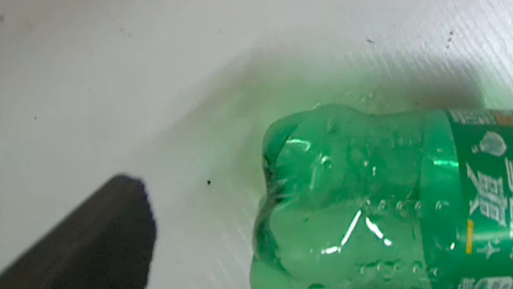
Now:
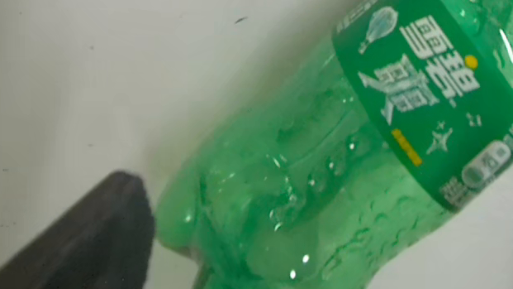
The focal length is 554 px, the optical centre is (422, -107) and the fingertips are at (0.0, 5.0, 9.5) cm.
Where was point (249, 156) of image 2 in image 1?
[352, 148]
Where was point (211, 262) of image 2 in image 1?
[289, 194]
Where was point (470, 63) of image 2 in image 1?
out of view
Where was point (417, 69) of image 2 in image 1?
[504, 195]
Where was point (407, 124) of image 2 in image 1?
[478, 223]
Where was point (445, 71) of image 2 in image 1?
out of view
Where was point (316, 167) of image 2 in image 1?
[397, 196]
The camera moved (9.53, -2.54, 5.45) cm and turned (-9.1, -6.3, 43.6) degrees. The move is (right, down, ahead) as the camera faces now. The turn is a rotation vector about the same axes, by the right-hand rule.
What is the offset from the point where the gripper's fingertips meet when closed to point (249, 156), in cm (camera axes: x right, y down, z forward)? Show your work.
Match in image 1: (352, 148)
Lens distortion: small
With the camera's turn undone = (352, 148) rotated by (9.1, 6.3, -43.6) degrees = (564, 15)
Shift in x = 564 - 249 = 315 px
Pixels from centre = 564 - 422 = 142 px
Depth = (focal length * move right - pixels from centre * move ahead) / shift = (554 * 9.53 - 142 * 5.45) / 315 = (5279.62 - 773.9) / 315 = 4505.72 / 315 = 14.3 cm
Right of the camera ~ -4.5 cm
Down from the camera ~ 6.3 cm
Offset = (right, down, depth) - fingertips = (-4.5, 6.3, 14.3) - (0.0, 5.0, 9.5) = (-4.5, 1.3, 4.8) cm
Is that point where the fingertips would close? no
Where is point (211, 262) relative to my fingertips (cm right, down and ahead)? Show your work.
Match in image 1: (289, 194)
Lens distortion: small
With the camera's turn undone = (289, 194) rotated by (9.1, 6.3, -43.6) degrees = (549, 82)
Shift in x = 549 - 211 = 338 px
Pixels from centre = 549 - 422 = 127 px
Depth = (focal length * move right - pixels from centre * move ahead) / shift = (554 * 9.53 - 127 * 5.45) / 338 = (5279.62 - 692.15) / 338 = 4587.47 / 338 = 13.6 cm
Right of the camera ~ -5.2 cm
Down from the camera ~ 8.5 cm
Offset = (right, down, depth) - fingertips = (-5.2, 8.5, 13.6) - (0.0, 5.0, 9.5) = (-5.2, 3.5, 4.1) cm
Is that point where the fingertips would close? no
